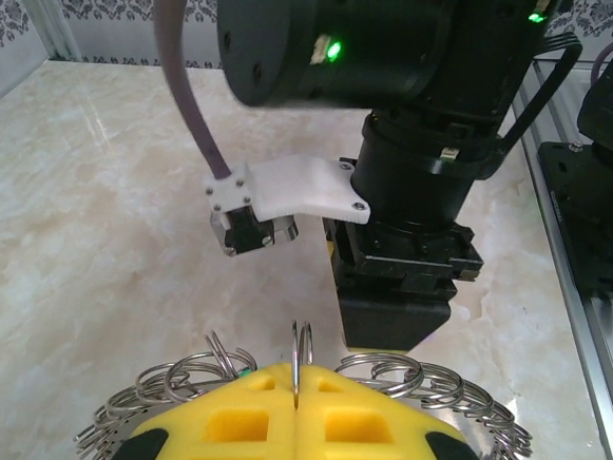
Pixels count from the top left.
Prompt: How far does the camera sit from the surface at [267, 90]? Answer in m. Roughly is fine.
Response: That's 0.12 m.

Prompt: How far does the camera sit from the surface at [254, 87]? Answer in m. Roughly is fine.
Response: That's 0.13 m.

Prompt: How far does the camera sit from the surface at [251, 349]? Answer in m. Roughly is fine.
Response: That's 0.31 m.

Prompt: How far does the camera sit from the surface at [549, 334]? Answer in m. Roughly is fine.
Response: That's 0.32 m.

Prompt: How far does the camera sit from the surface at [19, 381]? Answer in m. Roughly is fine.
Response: That's 0.30 m.

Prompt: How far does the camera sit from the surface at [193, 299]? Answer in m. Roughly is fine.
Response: That's 0.34 m.

